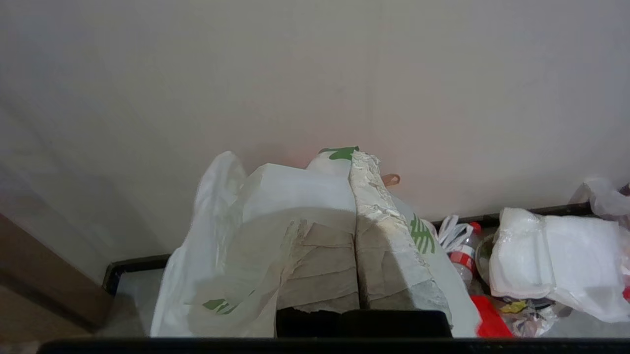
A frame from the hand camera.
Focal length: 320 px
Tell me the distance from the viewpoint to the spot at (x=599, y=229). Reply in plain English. Its depth is about 69 centimeters.
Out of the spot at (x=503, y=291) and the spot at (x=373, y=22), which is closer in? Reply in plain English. That would be the spot at (x=373, y=22).
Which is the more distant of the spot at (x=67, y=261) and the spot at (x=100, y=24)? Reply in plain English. That's the spot at (x=67, y=261).
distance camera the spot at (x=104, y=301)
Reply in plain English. Estimated at 77 centimeters.
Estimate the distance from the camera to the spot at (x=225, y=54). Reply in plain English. Close to 46 centimeters.
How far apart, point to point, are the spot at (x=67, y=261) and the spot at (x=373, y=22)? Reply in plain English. It comes to 77 centimeters.
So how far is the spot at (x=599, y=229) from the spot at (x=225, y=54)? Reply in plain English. Roughly 84 centimeters in a straight line.
